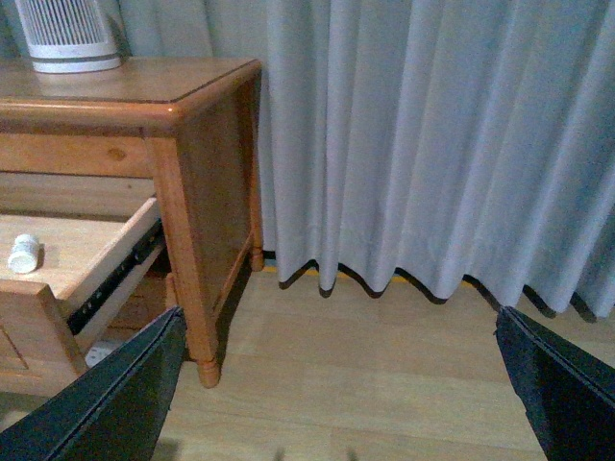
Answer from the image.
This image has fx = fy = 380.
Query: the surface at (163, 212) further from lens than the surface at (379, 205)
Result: no
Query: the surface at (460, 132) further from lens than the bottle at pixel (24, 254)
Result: yes
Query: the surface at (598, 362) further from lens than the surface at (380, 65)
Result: no
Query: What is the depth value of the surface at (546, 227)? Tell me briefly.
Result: About 0.800 m.
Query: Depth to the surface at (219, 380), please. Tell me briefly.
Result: Close to 0.722 m.
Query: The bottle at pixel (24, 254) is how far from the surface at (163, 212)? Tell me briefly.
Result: Close to 0.167 m.
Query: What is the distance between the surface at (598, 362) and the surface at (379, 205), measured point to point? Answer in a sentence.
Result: That's roughly 0.754 m.
